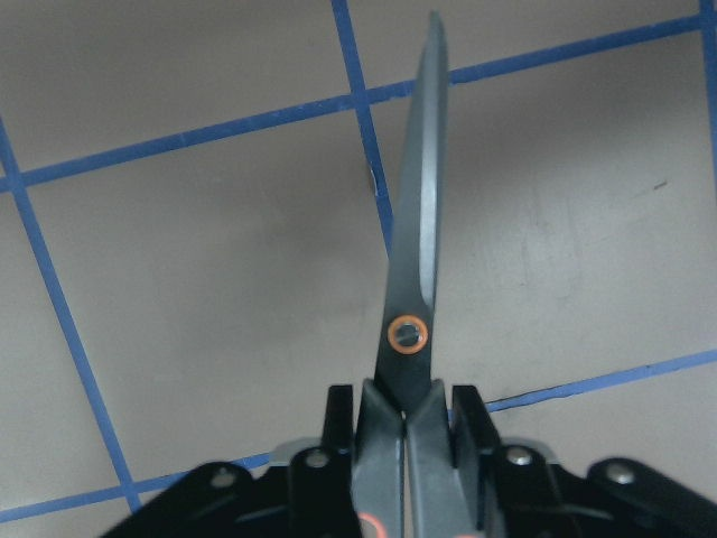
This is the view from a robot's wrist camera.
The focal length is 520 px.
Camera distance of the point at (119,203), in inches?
14.0 in
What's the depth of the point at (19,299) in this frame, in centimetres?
36.4 cm
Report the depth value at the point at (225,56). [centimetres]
34.2 cm
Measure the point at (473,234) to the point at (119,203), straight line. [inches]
9.7 in
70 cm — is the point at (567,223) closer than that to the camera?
yes
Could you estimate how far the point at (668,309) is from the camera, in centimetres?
38.3 cm
